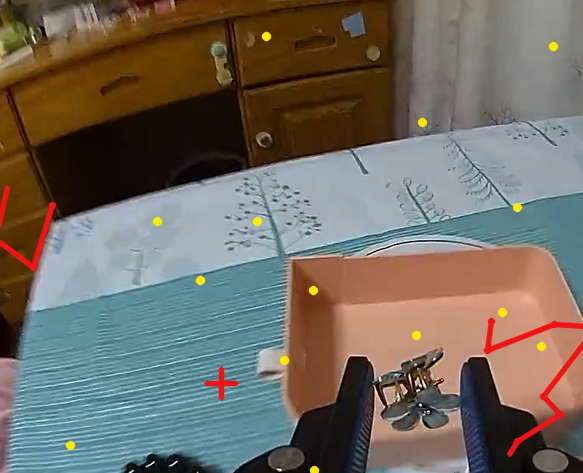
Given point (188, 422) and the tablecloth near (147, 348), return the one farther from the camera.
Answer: The more distant is the tablecloth near (147, 348).
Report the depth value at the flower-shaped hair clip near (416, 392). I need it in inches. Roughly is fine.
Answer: Depth: 5 inches.
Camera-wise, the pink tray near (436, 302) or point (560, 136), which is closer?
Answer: That would be the pink tray near (436, 302).
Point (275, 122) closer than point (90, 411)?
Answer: no
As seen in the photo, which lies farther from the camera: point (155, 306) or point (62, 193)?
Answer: I think point (62, 193).
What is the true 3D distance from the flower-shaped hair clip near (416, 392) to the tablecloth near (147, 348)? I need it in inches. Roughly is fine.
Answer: Just about 10 inches.
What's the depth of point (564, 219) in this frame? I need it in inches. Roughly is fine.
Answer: The depth is 14 inches.
